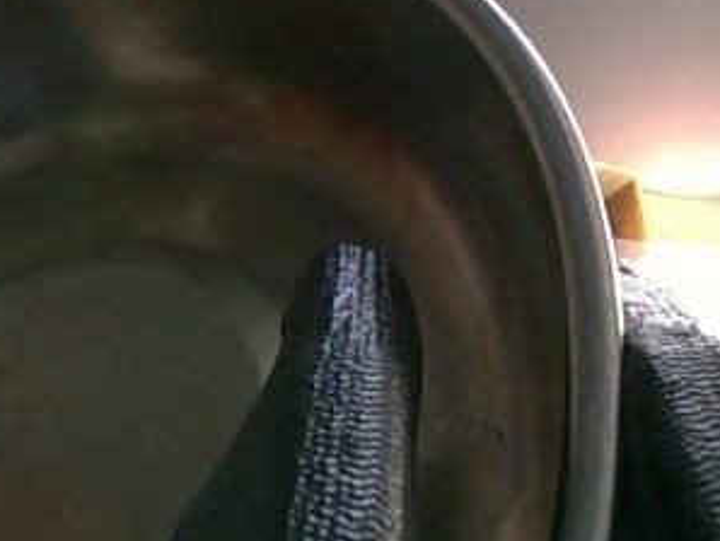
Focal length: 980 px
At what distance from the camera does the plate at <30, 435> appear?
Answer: 166 mm
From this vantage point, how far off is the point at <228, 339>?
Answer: 160 mm
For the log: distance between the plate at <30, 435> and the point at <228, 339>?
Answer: 38 mm
